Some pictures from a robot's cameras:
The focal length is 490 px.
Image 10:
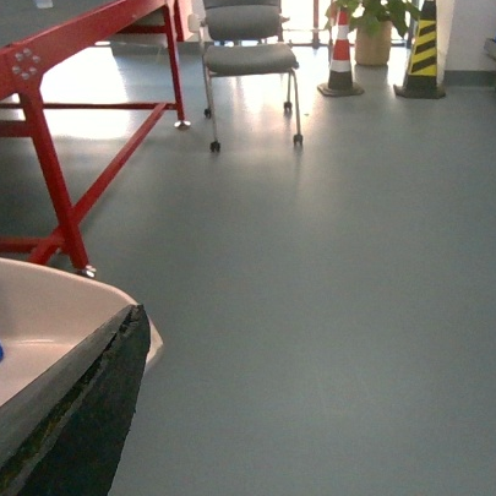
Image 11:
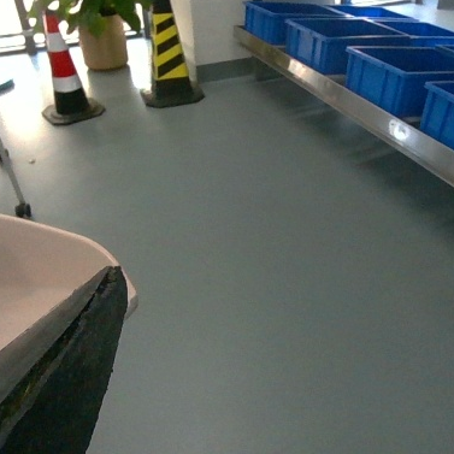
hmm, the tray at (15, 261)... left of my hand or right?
Left.
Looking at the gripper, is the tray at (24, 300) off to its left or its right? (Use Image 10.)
Left.
